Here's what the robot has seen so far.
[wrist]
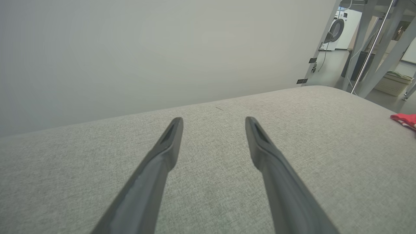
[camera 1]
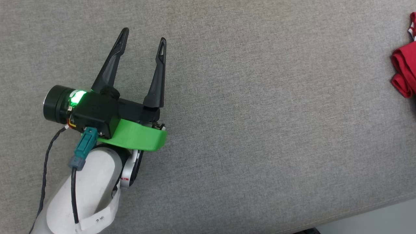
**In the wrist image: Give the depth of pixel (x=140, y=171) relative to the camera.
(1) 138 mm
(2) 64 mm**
(2)

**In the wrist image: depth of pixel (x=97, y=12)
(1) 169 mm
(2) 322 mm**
(2)

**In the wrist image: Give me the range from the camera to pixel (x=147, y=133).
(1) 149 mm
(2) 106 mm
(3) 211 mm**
(3)

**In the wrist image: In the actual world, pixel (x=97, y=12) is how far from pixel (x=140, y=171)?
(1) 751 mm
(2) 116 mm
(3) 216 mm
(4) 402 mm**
(4)

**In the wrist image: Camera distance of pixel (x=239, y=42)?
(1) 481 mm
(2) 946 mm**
(1)

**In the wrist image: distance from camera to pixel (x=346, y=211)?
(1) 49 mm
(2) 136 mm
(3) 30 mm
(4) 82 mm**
(2)

